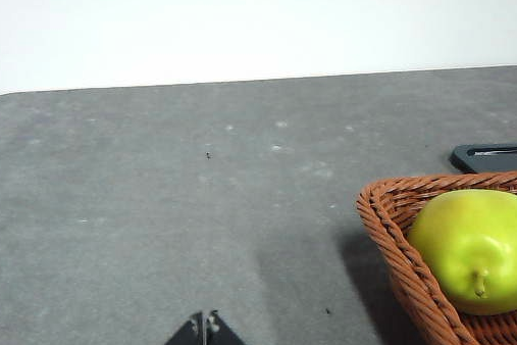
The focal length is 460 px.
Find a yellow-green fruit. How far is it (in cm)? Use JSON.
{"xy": [472, 249], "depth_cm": 23.4}
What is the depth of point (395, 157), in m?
0.488
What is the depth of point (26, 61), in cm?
70.4
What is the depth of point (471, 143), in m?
0.510
